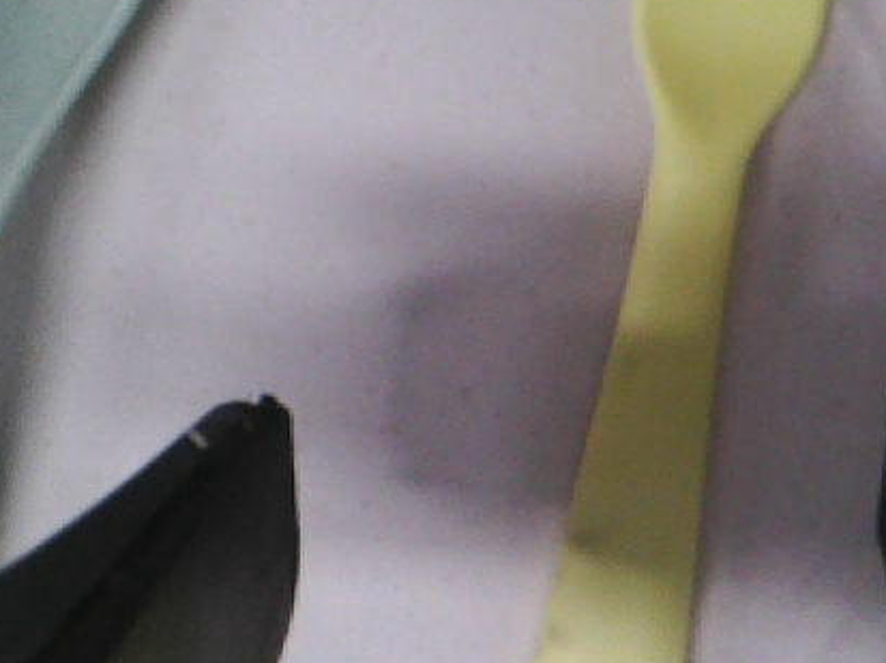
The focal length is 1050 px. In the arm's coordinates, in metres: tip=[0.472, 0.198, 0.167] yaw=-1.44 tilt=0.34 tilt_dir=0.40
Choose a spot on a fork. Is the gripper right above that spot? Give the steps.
Fork: pixel (709, 230)
Where the gripper would land: (604, 413)
Gap right in the image ~ 0.014 m
Gap up in the image ~ 0.024 m
Image right, in the arm's axes = (cos(yaw), sin(yaw)) = (cos(-1.44), sin(-1.44)) = (0.130, -0.991)
Image up, in the arm's axes = (-sin(yaw), cos(yaw)) = (0.991, 0.130)
Move = gap right * image right + gap up * image up = 0.014 * (0.130, -0.991) + 0.024 * (0.991, 0.130) = (0.026, -0.011) m
Target = tip + move = (0.472, 0.198) + (0.026, -0.011) = (0.498, 0.187) m
Distance to move = sqrt(0.026**2 + (-0.011)**2) = 0.028 m
Lined up (within 0.02 m)? 0.028 >= 0.02, so no
